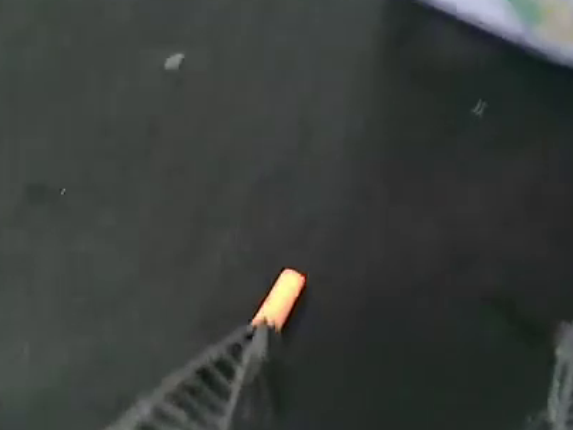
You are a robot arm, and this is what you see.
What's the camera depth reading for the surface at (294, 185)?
270 mm
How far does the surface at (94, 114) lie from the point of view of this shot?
282 mm
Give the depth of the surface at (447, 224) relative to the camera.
263 mm
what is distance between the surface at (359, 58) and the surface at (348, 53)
6 mm
